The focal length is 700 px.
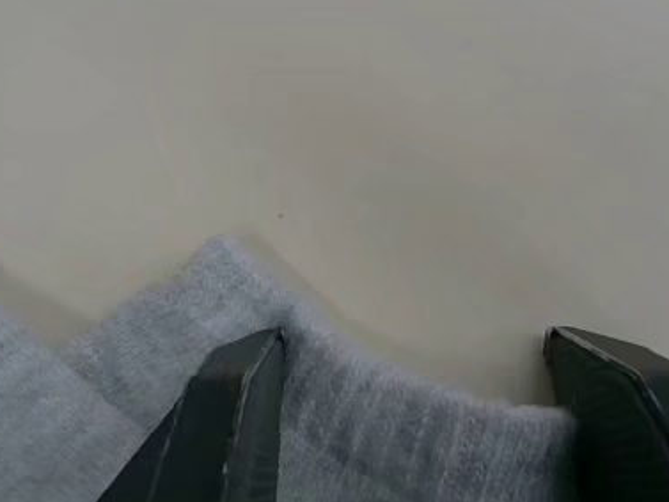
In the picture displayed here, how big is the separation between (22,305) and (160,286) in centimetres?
2.1

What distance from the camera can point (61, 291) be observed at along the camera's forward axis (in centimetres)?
10.7

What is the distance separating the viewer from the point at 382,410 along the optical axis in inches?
3.53

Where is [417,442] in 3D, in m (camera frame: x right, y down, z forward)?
(0.010, 0.024, 0.086)

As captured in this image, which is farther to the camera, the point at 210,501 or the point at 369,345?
the point at 369,345

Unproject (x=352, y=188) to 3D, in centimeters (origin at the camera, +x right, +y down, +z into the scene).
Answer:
(0.3, -1.0, 11.3)

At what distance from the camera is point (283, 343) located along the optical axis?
9.7 centimetres

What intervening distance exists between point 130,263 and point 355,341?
38 millimetres

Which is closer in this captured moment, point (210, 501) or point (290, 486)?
point (210, 501)

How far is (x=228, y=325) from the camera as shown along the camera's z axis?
0.320ft

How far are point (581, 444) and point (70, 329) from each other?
0.07m

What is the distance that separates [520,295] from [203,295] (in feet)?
0.15

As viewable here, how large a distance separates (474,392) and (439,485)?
0.02 metres

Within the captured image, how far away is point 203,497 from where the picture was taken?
0.205ft

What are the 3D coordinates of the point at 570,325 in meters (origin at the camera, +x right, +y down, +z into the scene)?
(0.034, 0.011, 0.099)

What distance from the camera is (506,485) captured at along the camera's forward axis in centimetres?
8.1

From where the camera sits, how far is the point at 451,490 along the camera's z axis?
0.271 feet

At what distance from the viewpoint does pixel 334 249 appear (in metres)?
0.11

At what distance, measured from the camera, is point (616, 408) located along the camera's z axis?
7.4cm

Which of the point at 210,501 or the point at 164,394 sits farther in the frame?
the point at 164,394
